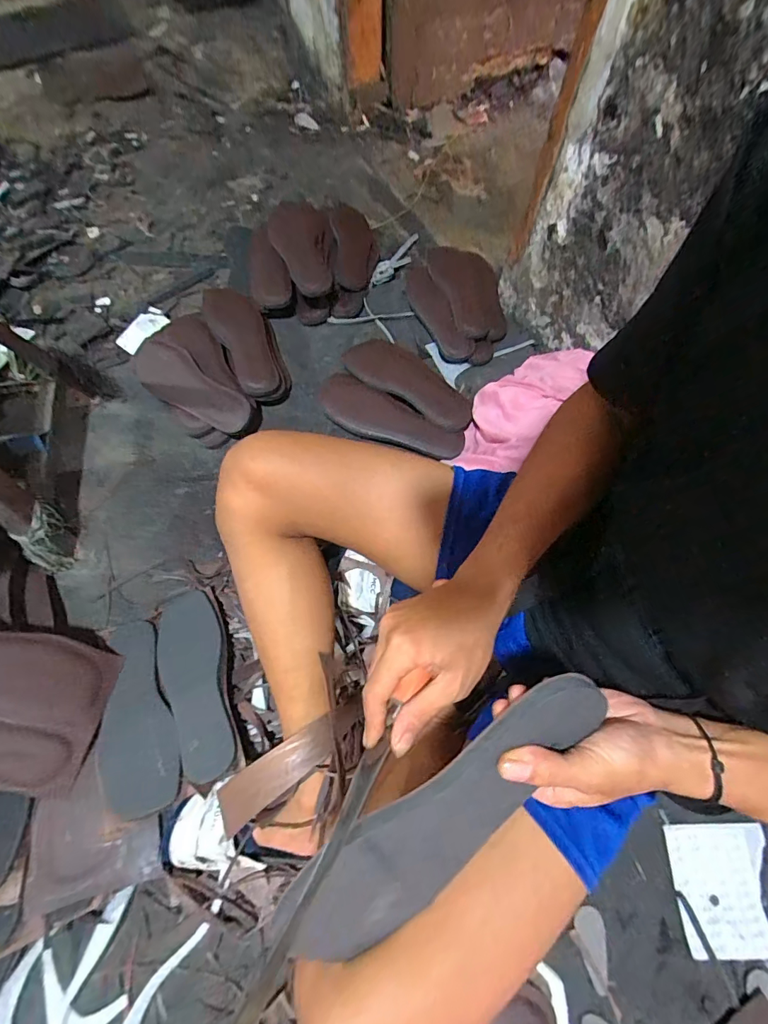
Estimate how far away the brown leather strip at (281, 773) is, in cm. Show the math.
Endpoints: (221, 814), (362, 710)
True size ~ 18.1 cm
Apparent size = sqrt((362 - 221)**2 + (814 - 710)**2) = 175 px
Focal length ~ 430 px
Distance = focal length * true size / apparent size = 430 * 18.1 / 175 = 44.5 cm
